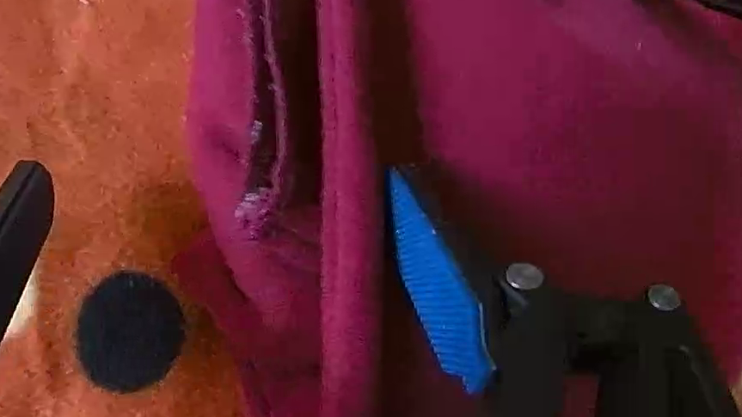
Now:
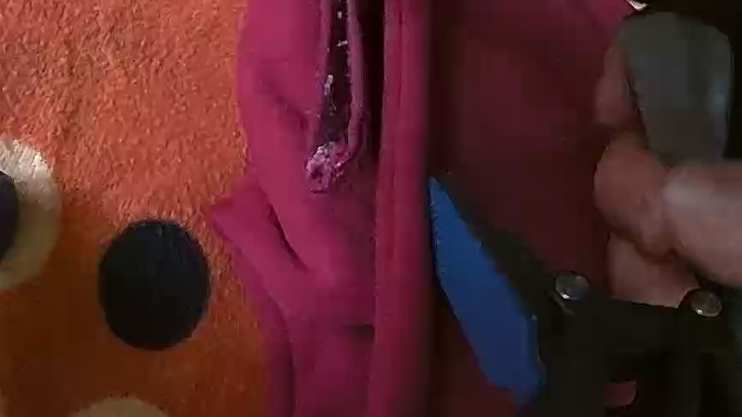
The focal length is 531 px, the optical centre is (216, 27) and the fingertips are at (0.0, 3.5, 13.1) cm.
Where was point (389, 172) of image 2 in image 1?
[331, 202]
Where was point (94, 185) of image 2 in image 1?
[65, 246]
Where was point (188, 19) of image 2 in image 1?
[141, 86]
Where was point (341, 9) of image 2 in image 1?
[265, 52]
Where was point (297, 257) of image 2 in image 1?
[248, 300]
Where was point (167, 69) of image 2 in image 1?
[124, 135]
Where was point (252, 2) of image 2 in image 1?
[193, 59]
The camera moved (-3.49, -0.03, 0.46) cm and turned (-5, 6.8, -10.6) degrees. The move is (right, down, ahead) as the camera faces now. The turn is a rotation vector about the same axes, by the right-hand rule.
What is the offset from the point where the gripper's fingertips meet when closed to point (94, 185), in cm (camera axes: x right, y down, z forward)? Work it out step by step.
Same point in image 1: (65, 246)
Lens distortion: too large to triangulate
Depth: about 11.9 cm
Right of the camera: about -2.9 cm
Down from the camera: about 3.7 cm
From the fingertips = (right, down, depth) - fingertips = (-2.9, 3.7, 11.9) - (0.0, 3.5, 13.1) = (-2.9, 0.2, -1.2) cm
If I closed now, would that point be between the fingertips? maybe
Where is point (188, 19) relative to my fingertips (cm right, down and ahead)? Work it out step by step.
Same point in image 1: (141, 86)
Lens distortion: small
Without the rotation = (141, 86) rotated by (5, -6.8, 10.6) degrees = (71, 20)
Disparity in x = 71 - 188 = -117 px
Pixels from centre = 71 - 216 = -145 px
Depth = (focal length * move right - pixels from centre * move ahead) / disparity = (531 * (-3.49) - (-145) * 0.46) / (-117) = (-1853.19 - (-66.7)) / (-117) = -1786.49 / (-117) = 15.3 cm
Right of the camera = (x - centre x) * depth / focal length = (188 - 216) * 15.3 / 531 = -0.8 cm
Down from the camera = (y - centre y) * depth / focal length = (19 - 27) * 15.3 / 531 = -0.2 cm
From the fingertips = (right, down, depth) - fingertips = (-0.8, -0.2, 15.3) - (0.0, 3.5, 13.1) = (-0.8, -3.7, 2.2) cm
If I closed now, would that point be between the fingertips? no
